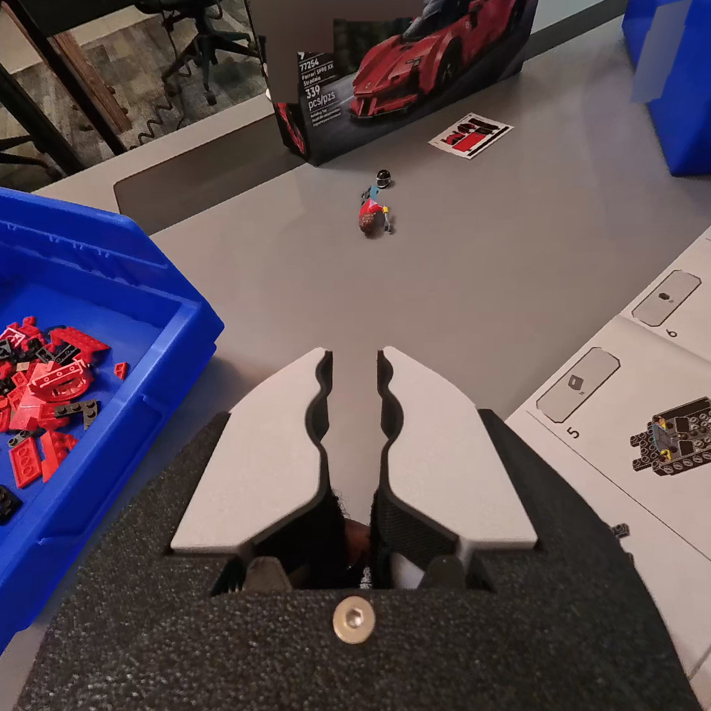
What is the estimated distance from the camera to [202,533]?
0.064 metres

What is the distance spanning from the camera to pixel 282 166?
1.281ft

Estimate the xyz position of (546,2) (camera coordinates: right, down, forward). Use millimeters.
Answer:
(256, -468, 500)

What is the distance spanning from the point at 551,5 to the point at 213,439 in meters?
0.693

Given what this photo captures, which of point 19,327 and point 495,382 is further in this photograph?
point 19,327

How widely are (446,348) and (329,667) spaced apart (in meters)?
0.210

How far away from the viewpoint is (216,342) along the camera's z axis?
0.273 meters

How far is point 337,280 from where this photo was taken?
288 millimetres

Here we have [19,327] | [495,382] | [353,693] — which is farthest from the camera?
[19,327]

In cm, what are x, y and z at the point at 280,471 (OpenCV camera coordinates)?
(-1.7, 2.6, 7.6)

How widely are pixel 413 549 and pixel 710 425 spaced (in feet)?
0.688

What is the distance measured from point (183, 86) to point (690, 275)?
299.3 cm

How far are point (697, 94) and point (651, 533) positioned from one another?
0.302 m

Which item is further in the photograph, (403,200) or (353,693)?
(403,200)

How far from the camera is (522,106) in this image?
14.90 inches

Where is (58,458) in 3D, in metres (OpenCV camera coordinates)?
(-0.180, 0.063, 0.209)

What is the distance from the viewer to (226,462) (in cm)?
7.9

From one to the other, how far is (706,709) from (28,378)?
1.375 ft

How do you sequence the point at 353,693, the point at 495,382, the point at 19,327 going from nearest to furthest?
the point at 353,693
the point at 495,382
the point at 19,327

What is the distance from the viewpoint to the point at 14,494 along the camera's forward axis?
0.222 m

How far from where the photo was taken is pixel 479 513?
66 millimetres

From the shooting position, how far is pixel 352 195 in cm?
34.5

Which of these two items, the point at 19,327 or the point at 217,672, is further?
the point at 19,327
